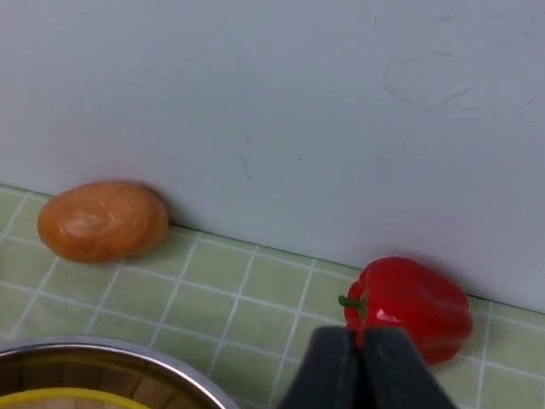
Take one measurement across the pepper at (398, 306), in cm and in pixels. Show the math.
Actual size: about 9.1 cm
Endpoints: (348, 293), (472, 326)
Apparent size = sqrt((472 - 348)^2 + (326 - 293)^2) = 128 px
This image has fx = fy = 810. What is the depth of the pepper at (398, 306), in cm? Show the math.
Distance from the camera = focal length * actual size / apparent size = 810 * 9.1 / 128 = 57.6 cm
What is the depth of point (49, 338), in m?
0.51
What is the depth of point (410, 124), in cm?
50.7
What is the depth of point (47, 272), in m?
0.62
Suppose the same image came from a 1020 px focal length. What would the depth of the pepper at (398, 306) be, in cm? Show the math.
Distance from the camera = focal length * actual size / apparent size = 1020 * 9.1 / 128 = 72.5 cm
